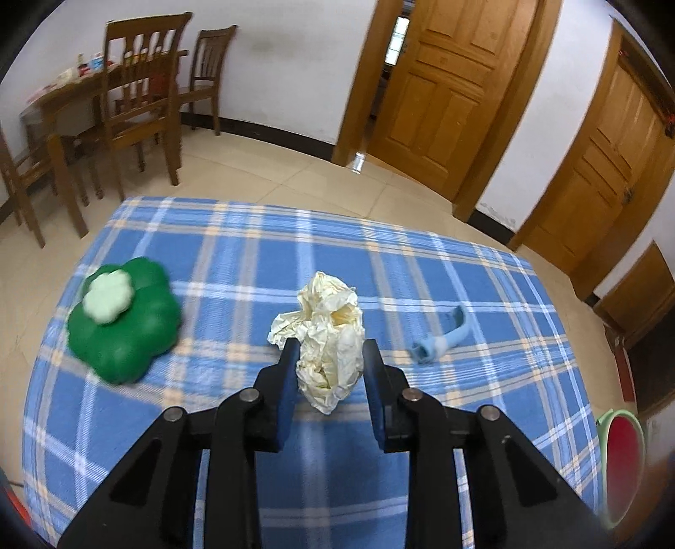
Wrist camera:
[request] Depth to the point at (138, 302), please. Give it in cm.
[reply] approx. 12.7 centimeters
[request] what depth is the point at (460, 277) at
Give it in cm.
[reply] approx. 25.0 centimeters
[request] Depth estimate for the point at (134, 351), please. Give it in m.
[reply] approx. 0.114 meters
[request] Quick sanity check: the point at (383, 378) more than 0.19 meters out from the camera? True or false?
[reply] false
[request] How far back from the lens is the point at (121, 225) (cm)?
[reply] approx. 19.5 centimeters
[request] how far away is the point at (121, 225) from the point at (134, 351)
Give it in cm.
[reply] approx. 16.2 centimeters
